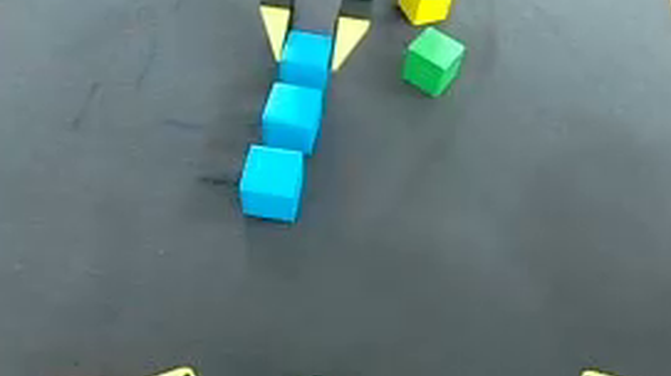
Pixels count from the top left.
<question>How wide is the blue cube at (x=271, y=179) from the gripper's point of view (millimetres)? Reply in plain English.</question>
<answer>I'd say 33 mm.</answer>
